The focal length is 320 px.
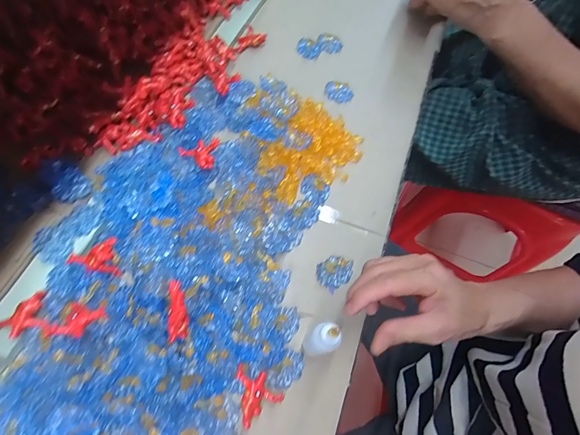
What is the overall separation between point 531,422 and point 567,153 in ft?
1.435

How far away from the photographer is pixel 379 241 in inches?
14.16

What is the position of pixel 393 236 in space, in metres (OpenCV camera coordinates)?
(0.305, 0.056, 0.958)

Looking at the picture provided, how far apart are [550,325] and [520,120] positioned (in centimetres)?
34.5

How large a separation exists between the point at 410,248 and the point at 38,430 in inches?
34.59

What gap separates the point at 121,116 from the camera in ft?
1.223

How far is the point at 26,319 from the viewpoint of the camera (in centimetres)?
29.0

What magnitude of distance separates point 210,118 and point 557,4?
48.6 cm

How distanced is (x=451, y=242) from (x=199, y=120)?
3.251 feet

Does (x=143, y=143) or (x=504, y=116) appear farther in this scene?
(x=504, y=116)

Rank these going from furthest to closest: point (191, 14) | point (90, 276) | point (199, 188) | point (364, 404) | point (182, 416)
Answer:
point (364, 404), point (191, 14), point (199, 188), point (90, 276), point (182, 416)

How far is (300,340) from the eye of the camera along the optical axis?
0.314 meters

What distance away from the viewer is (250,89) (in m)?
0.426

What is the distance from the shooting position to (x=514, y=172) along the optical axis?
530 mm

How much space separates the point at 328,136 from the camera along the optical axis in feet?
1.288

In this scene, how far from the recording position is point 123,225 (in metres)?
0.340

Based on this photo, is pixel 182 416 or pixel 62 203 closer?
pixel 182 416

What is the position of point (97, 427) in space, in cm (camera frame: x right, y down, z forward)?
(-15.4, 16.8, 25.9)

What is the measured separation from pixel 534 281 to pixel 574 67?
27.3cm

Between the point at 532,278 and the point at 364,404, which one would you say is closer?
the point at 532,278

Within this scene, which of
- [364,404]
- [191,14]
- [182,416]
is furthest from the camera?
[364,404]

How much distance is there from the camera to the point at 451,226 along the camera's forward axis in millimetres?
1082

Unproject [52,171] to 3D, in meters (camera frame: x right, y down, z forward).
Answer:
(-0.249, -0.048, 0.339)
